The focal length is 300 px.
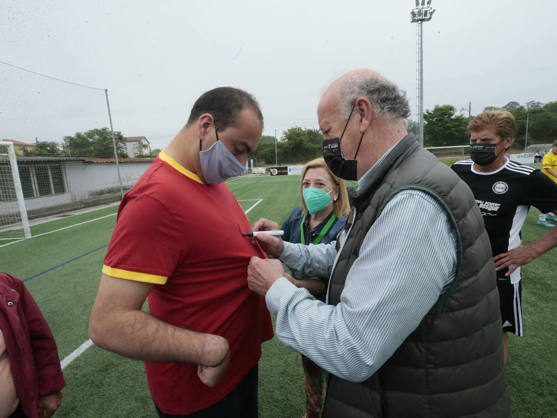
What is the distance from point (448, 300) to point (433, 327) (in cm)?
10

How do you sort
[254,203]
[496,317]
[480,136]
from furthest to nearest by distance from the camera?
[254,203] → [480,136] → [496,317]

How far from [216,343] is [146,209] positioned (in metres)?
0.58

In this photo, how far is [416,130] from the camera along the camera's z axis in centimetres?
2468

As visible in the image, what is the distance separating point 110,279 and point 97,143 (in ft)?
74.2

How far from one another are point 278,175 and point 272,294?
30.6 m

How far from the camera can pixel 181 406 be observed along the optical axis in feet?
4.50

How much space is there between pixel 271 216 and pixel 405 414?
9481 millimetres

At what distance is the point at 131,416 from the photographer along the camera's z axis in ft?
8.76

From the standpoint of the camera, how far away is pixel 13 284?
1816mm

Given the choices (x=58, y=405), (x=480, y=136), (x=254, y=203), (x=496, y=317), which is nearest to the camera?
(x=496, y=317)

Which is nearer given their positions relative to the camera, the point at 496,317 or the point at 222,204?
the point at 496,317

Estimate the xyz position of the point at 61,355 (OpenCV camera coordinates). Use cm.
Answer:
(-250, 169, 356)

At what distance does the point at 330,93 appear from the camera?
4.21 feet

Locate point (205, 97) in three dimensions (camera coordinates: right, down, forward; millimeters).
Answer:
(-350, -539, 1466)

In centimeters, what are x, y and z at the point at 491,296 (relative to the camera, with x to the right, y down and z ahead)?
(79, 33, 108)

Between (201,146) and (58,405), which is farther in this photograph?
(58,405)

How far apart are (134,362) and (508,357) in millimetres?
4021

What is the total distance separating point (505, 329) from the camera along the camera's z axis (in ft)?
8.31

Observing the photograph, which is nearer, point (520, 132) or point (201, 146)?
point (201, 146)

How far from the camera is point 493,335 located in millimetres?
1084

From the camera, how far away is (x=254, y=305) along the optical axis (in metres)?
1.63

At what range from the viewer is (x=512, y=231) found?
2.56 meters
